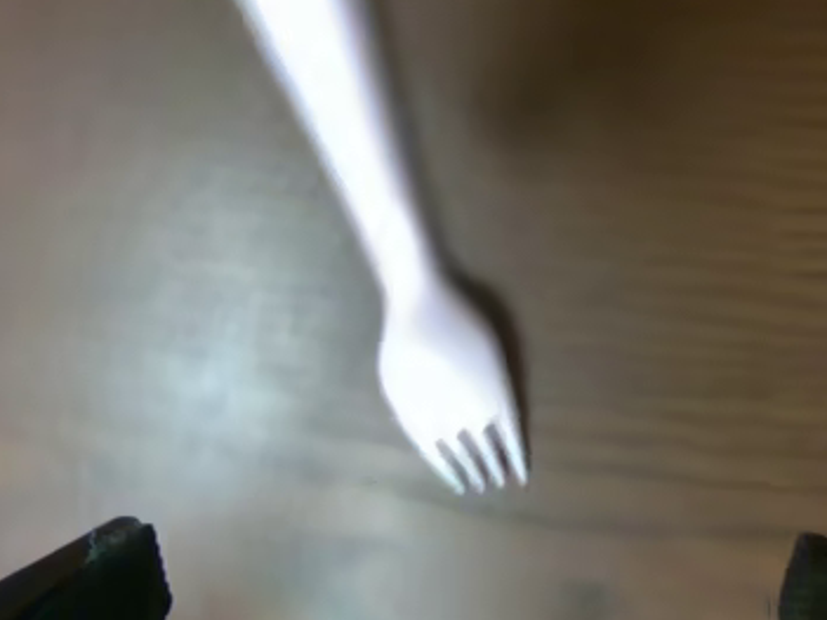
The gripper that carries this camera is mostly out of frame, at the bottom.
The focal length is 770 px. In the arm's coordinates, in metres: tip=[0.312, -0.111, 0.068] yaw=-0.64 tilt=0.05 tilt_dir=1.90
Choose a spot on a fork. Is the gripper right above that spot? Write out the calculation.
Fork: pixel (399, 291)
Spot straight below the gripper: (480, 326)
Offset right in the image ~ -0.017 m
Offset up in the image ~ 0.008 m
Image right, in the arm's axes = (cos(yaw), sin(yaw)) = (cos(-0.64), sin(-0.64)) = (0.802, -0.597)
Image up, in the arm's axes = (-sin(yaw), cos(yaw)) = (0.597, 0.802)
Move = offset right * image right + offset up * image up = -0.017 * (0.802, -0.597) + 0.008 * (0.597, 0.802) = (-0.009, 0.017) m
New position = tip + move = (0.312, -0.111) + (-0.009, 0.017) = (0.303, -0.094) m
Length of the move = sqrt((-0.009)**2 + 0.017**2) = 0.019 m
Lined up (within 0.02 m)? 0.019 < 0.02, so yes
